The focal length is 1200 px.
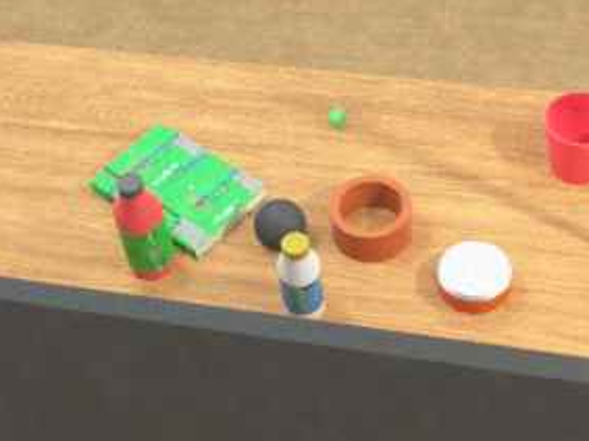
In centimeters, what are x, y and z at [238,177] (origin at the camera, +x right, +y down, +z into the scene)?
(-7.1, -5.3, 150.0)

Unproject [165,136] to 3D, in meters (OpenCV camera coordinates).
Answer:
(-0.168, -0.109, 1.558)

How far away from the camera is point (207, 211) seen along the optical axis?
1469mm

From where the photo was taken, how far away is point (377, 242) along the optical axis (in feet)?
4.562

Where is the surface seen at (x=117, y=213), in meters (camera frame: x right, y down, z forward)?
(-0.201, -0.008, 1.360)

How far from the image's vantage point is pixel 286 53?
2.952 metres

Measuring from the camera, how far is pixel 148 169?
1.523 meters

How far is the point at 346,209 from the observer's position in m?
1.456

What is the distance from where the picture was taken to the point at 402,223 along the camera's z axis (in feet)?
4.568

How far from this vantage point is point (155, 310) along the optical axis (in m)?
0.848

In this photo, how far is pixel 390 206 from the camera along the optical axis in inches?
57.55

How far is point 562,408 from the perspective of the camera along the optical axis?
80.8cm
